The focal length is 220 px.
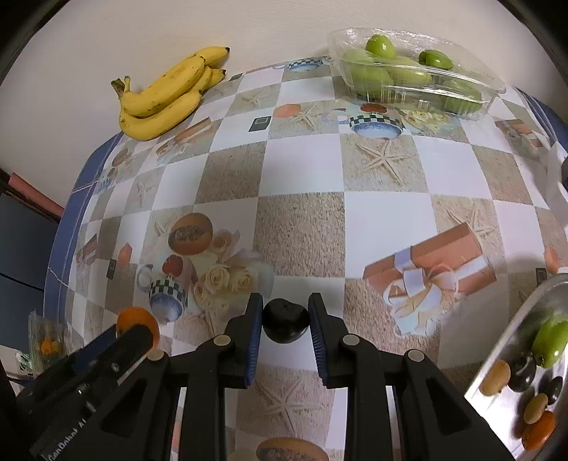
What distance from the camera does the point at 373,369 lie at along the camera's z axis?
0.060 meters

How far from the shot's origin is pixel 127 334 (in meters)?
0.097

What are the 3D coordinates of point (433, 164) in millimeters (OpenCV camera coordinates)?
(121, -64, 135)

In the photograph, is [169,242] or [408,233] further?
[169,242]

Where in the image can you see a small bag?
(44, 337)

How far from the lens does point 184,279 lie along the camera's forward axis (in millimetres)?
166

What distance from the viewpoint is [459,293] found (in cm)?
10.4

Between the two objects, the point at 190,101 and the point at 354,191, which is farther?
the point at 190,101

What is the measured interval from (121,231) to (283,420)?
0.863ft

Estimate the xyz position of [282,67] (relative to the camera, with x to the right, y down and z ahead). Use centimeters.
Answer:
(-0.1, -25.8, 24.2)

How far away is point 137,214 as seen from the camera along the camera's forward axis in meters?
0.213

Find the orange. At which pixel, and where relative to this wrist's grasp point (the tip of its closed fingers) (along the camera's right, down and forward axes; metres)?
[137,321], offset (-0.100, 0.016, -0.013)

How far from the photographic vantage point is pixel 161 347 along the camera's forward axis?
153 millimetres

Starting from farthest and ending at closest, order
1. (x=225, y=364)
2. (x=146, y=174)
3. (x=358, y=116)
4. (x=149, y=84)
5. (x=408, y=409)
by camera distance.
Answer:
1. (x=149, y=84)
2. (x=146, y=174)
3. (x=358, y=116)
4. (x=225, y=364)
5. (x=408, y=409)

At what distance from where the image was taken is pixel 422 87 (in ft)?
0.428

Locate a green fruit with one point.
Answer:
(550,342)

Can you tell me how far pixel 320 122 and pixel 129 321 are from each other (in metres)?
0.225

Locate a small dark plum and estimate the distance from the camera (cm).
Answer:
[285,325], 11.0 cm

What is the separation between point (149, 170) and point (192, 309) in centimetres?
20.1

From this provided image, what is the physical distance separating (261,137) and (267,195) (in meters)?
0.070

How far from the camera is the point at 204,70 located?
0.228 meters

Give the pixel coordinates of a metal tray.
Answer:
[486, 406]
